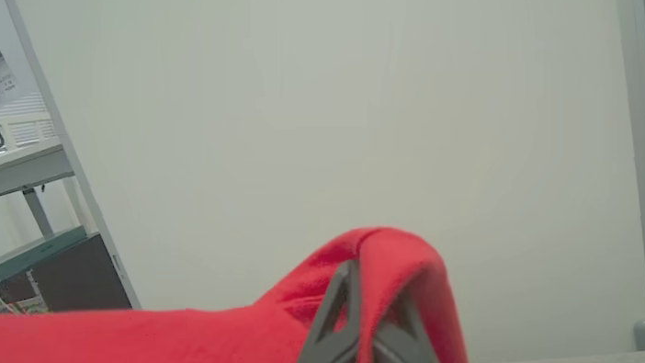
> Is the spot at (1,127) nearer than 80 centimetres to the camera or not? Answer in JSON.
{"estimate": false}
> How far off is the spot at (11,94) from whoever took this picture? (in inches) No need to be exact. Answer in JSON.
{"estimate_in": 47}
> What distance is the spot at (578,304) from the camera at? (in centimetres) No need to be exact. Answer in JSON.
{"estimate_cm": 67}
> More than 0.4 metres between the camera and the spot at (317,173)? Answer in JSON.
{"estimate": true}
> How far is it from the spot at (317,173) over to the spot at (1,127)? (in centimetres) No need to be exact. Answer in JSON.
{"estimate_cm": 92}
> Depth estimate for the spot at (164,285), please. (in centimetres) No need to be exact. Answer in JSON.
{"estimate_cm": 95}
